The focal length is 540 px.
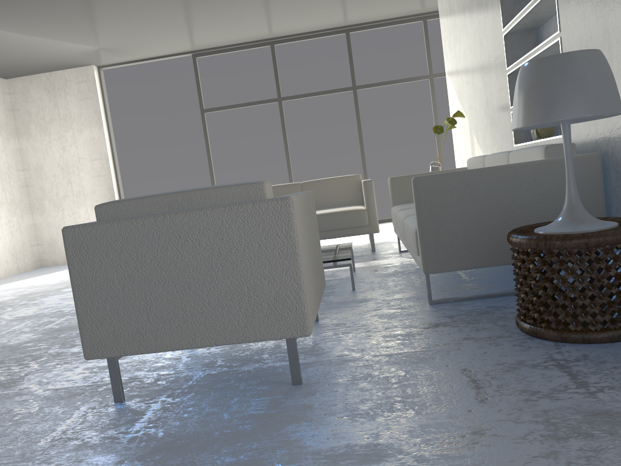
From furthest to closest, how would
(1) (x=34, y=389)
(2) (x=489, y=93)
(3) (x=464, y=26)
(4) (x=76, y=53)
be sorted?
(4) (x=76, y=53), (3) (x=464, y=26), (2) (x=489, y=93), (1) (x=34, y=389)

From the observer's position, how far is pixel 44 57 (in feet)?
20.6

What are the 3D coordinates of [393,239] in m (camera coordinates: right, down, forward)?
(0.78, 0.06, 5.10)

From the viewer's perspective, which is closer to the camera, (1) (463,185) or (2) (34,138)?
(1) (463,185)

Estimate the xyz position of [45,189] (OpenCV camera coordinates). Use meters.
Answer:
(-3.49, -0.58, 7.10)

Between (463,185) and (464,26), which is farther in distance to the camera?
(464,26)

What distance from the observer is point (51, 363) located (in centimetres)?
235

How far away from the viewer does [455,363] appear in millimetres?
1706

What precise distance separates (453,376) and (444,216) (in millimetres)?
935

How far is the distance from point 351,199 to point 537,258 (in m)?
3.25

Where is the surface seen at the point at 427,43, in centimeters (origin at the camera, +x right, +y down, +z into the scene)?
(145, -234, 666)

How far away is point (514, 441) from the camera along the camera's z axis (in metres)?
1.19

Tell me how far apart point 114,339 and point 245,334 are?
43 centimetres

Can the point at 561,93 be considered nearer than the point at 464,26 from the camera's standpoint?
Yes

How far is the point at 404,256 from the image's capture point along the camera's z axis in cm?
396

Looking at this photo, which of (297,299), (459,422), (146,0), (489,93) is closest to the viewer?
(459,422)

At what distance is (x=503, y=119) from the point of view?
378 centimetres

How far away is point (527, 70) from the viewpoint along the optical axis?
1.79 metres

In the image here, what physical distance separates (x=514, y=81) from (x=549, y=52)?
558mm

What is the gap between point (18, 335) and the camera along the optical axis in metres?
3.05

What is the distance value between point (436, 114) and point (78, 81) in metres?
4.59

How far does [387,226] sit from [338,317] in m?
4.10

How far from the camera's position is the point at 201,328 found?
5.55ft
